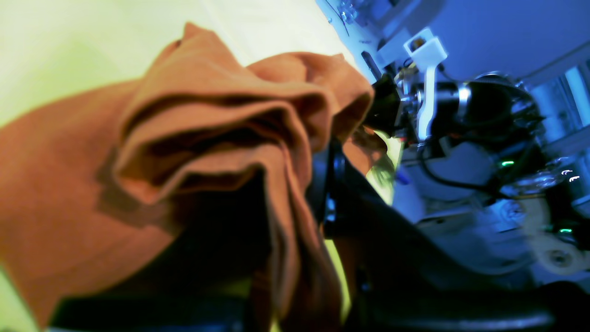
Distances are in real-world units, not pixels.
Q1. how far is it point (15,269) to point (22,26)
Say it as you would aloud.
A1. four inches

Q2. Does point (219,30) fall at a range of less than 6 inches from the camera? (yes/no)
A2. no

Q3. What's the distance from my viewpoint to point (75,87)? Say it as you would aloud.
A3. five inches

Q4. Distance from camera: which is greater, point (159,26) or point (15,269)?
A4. point (159,26)

